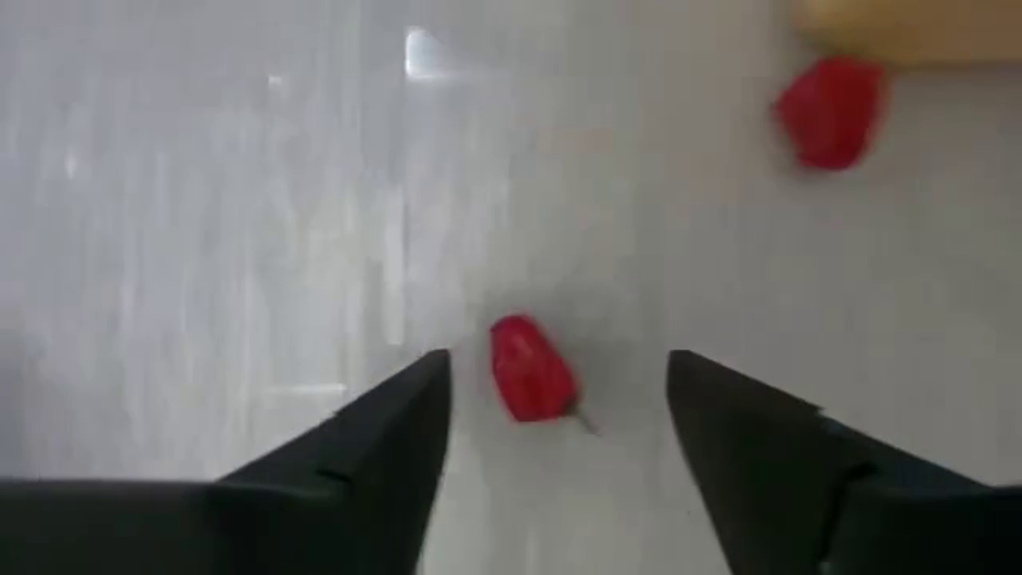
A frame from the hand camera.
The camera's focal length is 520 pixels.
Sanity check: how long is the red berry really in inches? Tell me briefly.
About 1.4in.
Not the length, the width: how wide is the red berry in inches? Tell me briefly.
1.0in wide.
